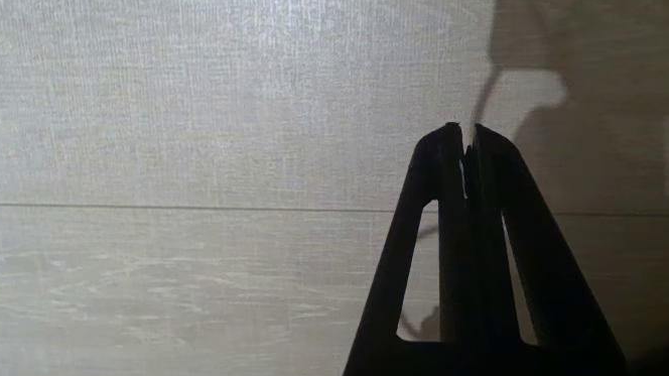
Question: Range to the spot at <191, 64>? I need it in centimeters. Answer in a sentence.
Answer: Along the camera's viewing axis, the spot at <191, 64> is 46.6 cm out.

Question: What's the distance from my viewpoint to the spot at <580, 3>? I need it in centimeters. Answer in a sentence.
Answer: In this image, the depth of the spot at <580, 3> is roughly 41.8 cm.

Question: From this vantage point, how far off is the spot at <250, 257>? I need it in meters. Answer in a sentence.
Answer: The spot at <250, 257> appears at a camera distance of 0.516 m.

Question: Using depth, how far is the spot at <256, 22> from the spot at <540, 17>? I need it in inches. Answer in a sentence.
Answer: The straight-line distance between the spot at <256, 22> and the spot at <540, 17> is 7.6 in.

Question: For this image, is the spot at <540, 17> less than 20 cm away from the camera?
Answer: No

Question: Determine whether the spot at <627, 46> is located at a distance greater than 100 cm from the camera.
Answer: No

